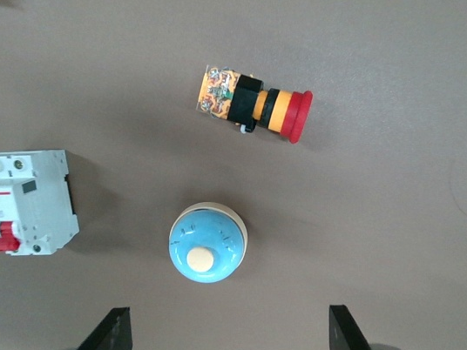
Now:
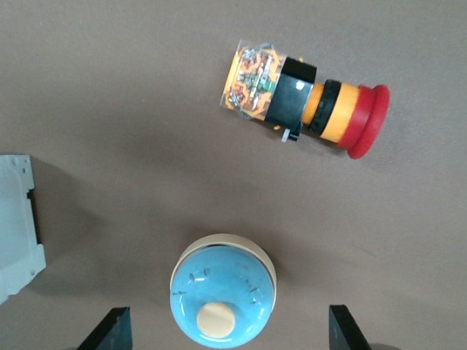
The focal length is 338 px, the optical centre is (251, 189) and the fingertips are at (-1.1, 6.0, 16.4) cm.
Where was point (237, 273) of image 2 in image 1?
[214, 227]
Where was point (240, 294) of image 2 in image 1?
[217, 241]
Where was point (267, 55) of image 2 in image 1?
[226, 74]
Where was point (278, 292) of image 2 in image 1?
[249, 243]
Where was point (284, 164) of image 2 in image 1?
[246, 148]
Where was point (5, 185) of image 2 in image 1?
[50, 171]
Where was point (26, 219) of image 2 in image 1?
[65, 196]
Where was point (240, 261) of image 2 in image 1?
[217, 219]
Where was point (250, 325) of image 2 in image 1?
[225, 264]
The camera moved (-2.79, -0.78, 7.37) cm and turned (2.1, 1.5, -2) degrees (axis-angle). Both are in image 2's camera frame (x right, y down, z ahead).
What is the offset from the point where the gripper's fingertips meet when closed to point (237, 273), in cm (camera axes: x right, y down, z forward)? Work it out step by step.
In image 1: (214, 227)
Lens distortion: small
With the camera's turn undone = (214, 227) rotated by (-2.1, -1.5, 2) degrees = (203, 238)
Disparity in y = 238 - 273 = -35 px
Pixels from centre = 238 - 189 = 49 px
Depth = (focal length * move down - pixels from centre * move ahead) / disparity = (338 * (-0.78) - 49 * 7.37) / (-35) = (-263.64 - 361.13) / (-35) = -624.77 / (-35) = 17.9 cm
Right of the camera = (x - centre x) * depth / focal length = (237 - 251) * 17.9 / 338 = -0.7 cm
Down from the camera = (y - centre y) * depth / focal length = (273 - 189) * 17.9 / 338 = 4.4 cm
From the fingertips = (right, down, depth) - fingertips = (-0.7, 4.4, 17.9) - (-1.1, 6.0, 16.4) = (0.4, -1.6, 1.5) cm
Between the fingers? no
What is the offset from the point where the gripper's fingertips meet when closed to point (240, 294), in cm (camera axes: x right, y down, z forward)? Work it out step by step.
In image 1: (217, 241)
Lens distortion: small
With the camera's turn undone = (217, 241) rotated by (-2.1, -1.5, 2) degrees = (206, 253)
Disparity in y = 253 - 294 = -41 px
Pixels from centre = 253 - 189 = 64 px
Depth = (focal length * move down - pixels from centre * move ahead) / disparity = (338 * (-0.78) - 64 * 7.37) / (-41) = (-263.64 - 471.68) / (-41) = -735.32 / (-41) = 17.9 cm
Right of the camera = (x - centre x) * depth / focal length = (240 - 251) * 17.9 / 338 = -0.6 cm
Down from the camera = (y - centre y) * depth / focal length = (294 - 189) * 17.9 / 338 = 5.6 cm
From the fingertips = (right, down, depth) - fingertips = (-0.6, 5.6, 17.9) - (-1.1, 6.0, 16.4) = (0.5, -0.4, 1.5) cm
Between the fingers? no
